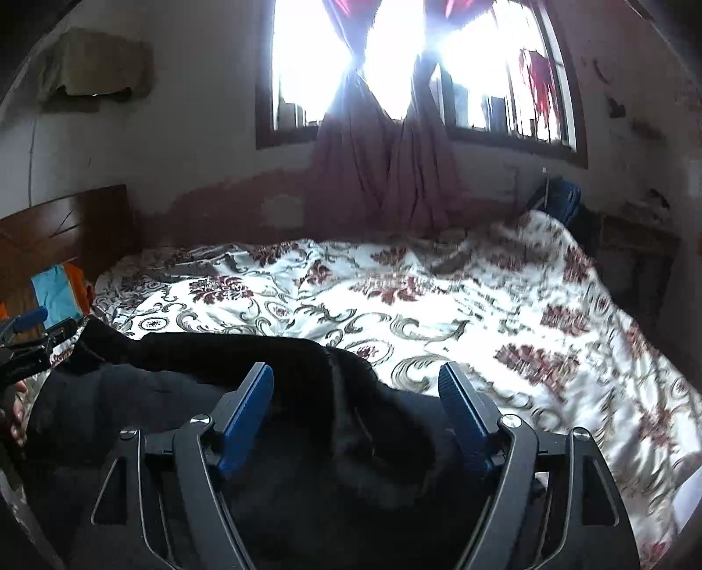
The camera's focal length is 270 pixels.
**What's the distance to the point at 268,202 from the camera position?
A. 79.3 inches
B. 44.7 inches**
B

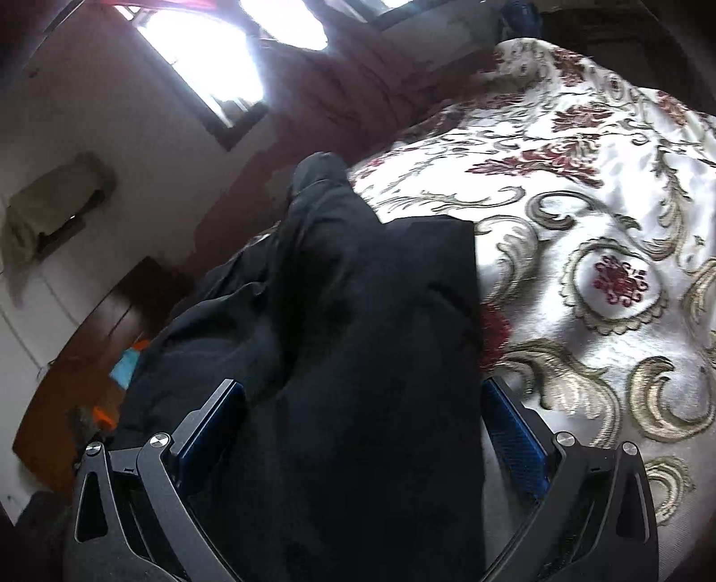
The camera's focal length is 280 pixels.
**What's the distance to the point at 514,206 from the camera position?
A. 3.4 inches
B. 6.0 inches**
B

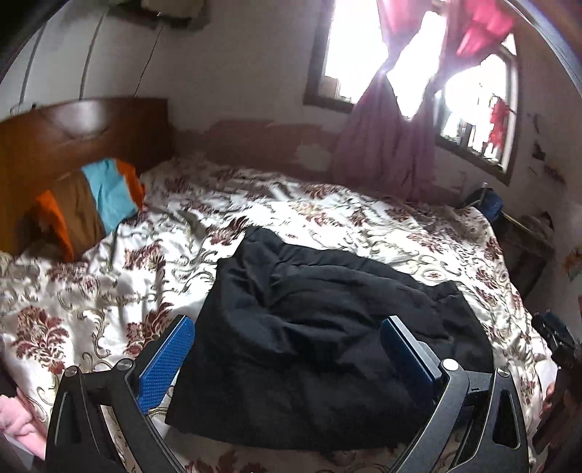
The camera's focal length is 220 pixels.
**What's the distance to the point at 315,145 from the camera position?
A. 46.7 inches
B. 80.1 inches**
A

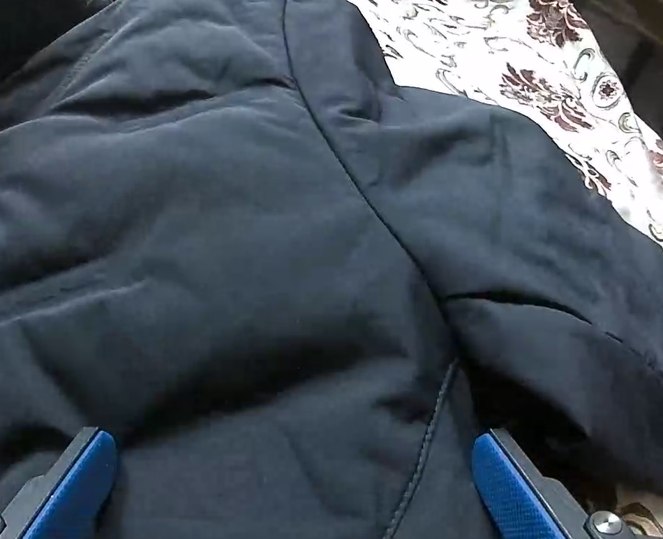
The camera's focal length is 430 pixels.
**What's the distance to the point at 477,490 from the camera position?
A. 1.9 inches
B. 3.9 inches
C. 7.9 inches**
B

